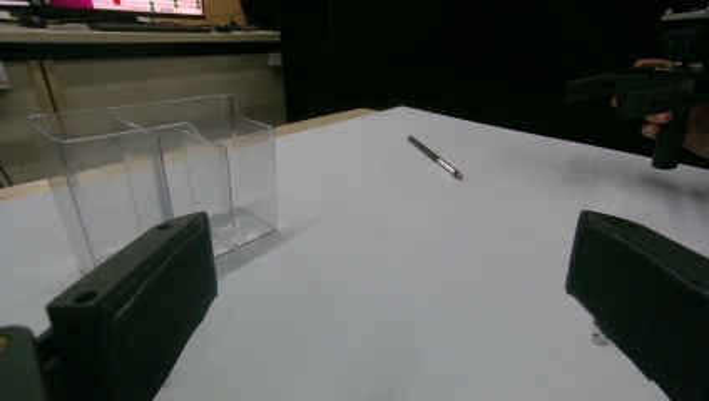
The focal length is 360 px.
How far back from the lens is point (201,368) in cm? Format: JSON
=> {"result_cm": 18.3}
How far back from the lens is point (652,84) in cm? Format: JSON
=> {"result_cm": 38.0}
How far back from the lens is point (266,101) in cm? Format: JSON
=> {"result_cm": 188.8}
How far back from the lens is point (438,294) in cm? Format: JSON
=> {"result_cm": 24.5}
